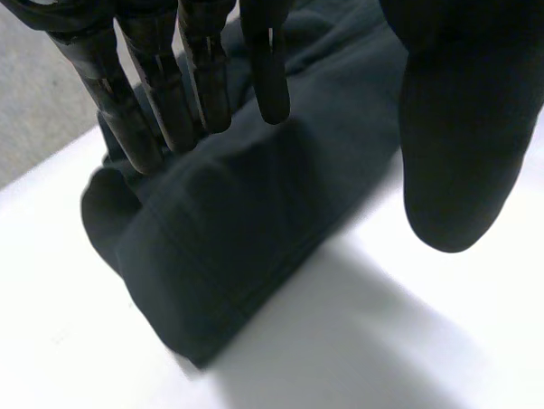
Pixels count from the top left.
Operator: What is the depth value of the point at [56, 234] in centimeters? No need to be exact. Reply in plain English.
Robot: It's roughly 38 cm from the lens.
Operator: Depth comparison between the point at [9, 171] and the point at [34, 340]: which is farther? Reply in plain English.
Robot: That's the point at [9, 171].
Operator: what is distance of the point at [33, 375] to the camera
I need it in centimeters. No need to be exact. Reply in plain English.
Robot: 23 cm, roughly.
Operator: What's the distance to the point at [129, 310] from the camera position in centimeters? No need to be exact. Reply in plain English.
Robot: Roughly 23 cm.
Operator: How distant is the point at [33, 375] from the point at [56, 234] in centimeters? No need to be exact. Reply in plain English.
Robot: roughly 19 cm
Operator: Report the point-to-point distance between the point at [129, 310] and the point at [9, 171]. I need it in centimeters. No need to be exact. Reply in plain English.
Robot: About 61 cm, straight-line.
